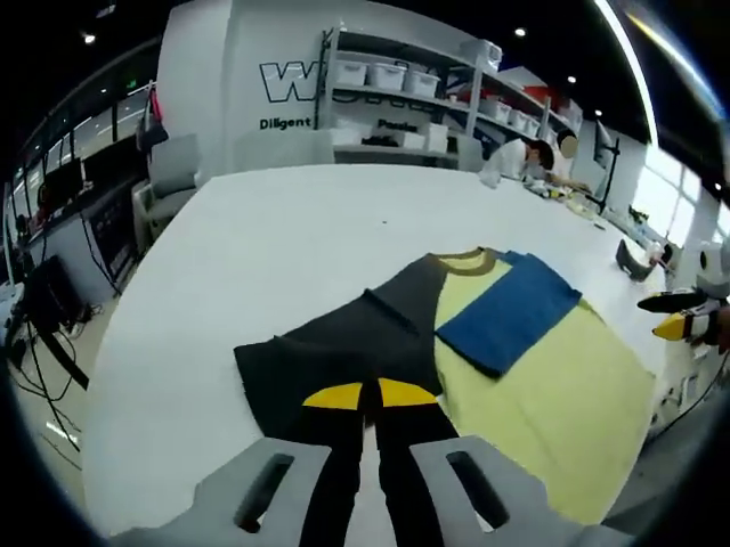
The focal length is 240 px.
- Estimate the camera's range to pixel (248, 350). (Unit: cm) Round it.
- About 20 cm.
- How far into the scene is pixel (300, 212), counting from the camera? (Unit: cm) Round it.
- Estimated at 48 cm.
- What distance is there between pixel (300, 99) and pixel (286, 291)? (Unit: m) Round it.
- Close to 2.44 m.
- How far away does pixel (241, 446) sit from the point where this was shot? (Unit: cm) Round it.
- Maybe 13 cm.
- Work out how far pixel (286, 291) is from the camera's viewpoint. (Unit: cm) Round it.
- Estimated at 28 cm.
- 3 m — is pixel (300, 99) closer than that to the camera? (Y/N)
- Y.
